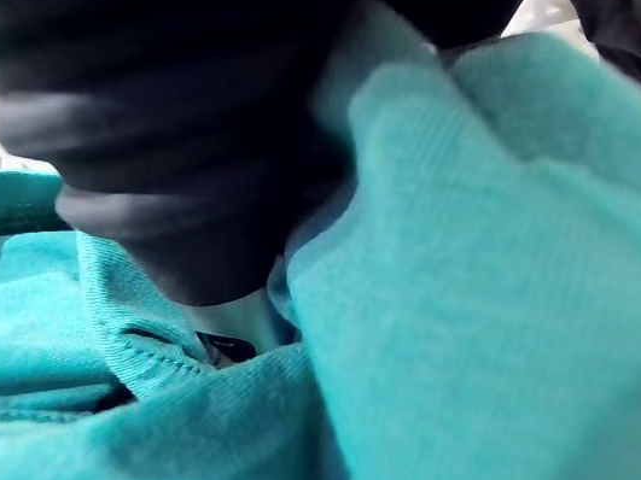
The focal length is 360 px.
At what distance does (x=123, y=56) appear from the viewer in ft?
0.162

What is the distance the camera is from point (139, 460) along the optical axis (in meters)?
0.062

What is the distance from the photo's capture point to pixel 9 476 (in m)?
0.062

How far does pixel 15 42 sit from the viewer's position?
0.046 metres

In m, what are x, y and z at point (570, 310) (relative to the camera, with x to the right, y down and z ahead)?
(0.030, 0.008, 0.045)

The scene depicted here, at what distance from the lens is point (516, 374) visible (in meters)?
0.044

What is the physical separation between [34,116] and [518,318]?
0.074m

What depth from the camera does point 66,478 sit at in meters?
0.062

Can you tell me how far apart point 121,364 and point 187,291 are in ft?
0.074

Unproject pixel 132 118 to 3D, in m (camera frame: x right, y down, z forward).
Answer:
(-0.027, -0.018, 0.052)

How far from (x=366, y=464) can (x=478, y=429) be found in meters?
0.016

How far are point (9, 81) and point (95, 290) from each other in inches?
1.68

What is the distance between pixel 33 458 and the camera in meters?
0.064

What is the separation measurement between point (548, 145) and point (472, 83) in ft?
0.047

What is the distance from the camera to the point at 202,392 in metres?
0.062

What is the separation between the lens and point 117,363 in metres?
0.075

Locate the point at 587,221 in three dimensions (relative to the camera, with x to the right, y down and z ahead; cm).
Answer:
(3.4, -0.2, 4.7)

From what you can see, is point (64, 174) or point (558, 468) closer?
point (558, 468)

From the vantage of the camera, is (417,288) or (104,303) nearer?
(417,288)

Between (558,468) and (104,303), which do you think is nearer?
(558,468)
